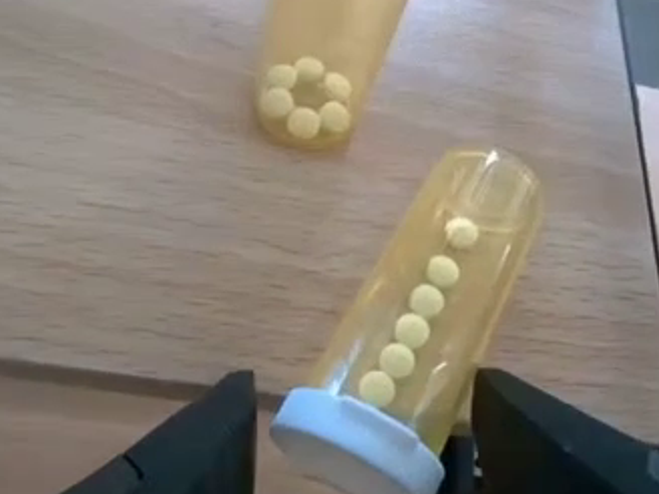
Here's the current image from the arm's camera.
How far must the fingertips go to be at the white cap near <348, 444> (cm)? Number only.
1.5
